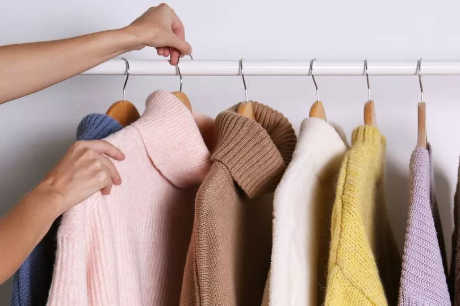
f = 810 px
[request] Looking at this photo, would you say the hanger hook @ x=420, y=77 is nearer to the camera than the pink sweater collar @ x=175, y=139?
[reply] no
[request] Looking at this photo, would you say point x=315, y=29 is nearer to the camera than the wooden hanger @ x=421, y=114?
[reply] no
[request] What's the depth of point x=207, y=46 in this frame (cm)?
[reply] roughly 169.4 cm
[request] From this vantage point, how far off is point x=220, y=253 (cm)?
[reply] roughly 113.3 cm
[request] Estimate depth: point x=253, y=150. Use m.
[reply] roughly 1.219 m
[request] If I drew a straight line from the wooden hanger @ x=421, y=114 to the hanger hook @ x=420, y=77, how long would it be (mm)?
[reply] roughly 99 mm
